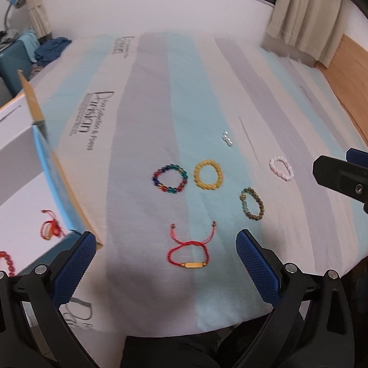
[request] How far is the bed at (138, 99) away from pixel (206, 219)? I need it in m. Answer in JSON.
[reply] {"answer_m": 0.384}
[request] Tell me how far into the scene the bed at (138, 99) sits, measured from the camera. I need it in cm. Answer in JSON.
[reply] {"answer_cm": 45.5}
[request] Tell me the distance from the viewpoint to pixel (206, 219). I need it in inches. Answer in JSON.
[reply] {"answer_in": 12.2}
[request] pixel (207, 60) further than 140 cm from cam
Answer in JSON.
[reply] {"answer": false}
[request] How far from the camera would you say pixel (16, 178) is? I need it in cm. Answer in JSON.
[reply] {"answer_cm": 24.3}
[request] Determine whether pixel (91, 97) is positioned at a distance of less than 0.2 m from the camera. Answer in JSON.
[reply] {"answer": false}
